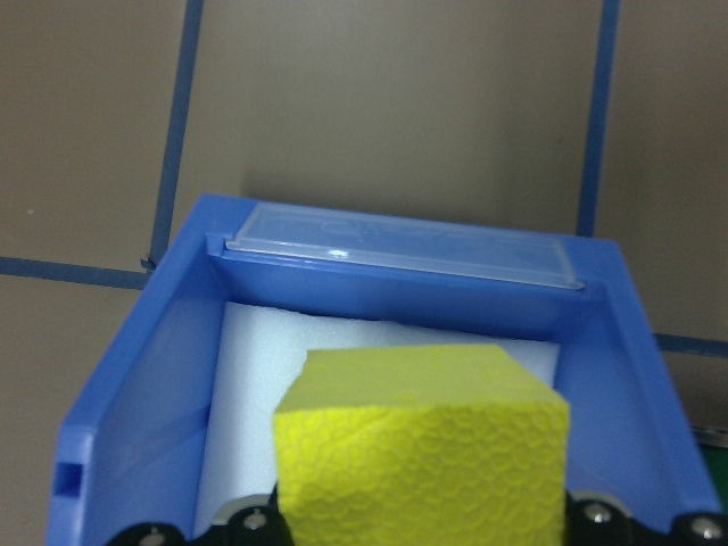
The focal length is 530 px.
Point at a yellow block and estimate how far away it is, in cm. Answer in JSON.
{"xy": [422, 449], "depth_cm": 11.5}
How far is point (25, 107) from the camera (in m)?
0.322
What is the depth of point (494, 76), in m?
0.319
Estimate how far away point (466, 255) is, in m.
0.250
